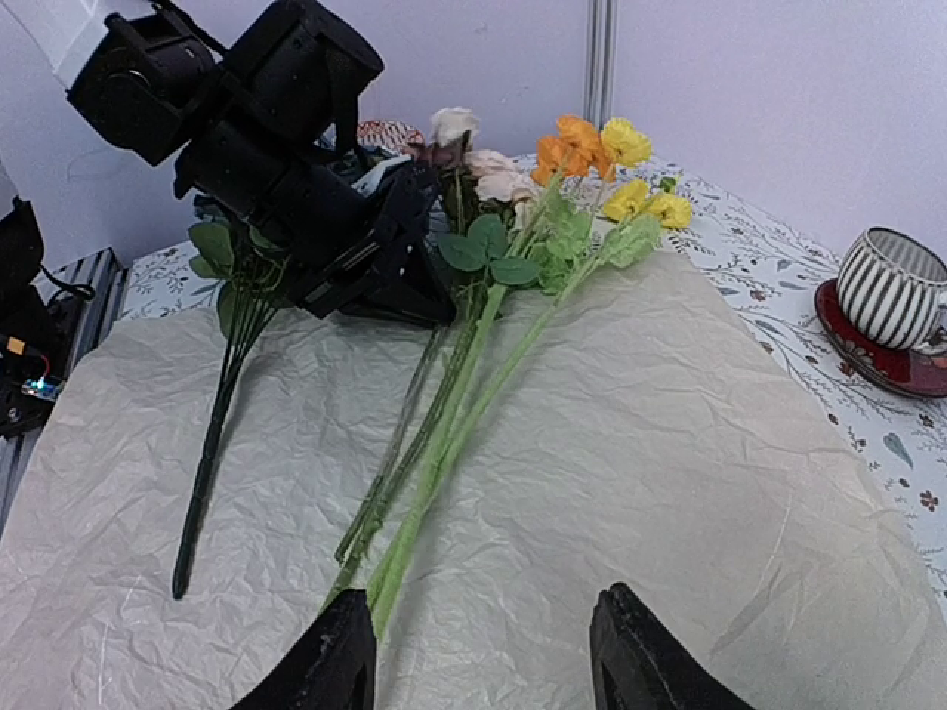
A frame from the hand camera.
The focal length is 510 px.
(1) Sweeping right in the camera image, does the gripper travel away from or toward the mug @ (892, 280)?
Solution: Toward.
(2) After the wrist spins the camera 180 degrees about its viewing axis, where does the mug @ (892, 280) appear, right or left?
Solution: Left.
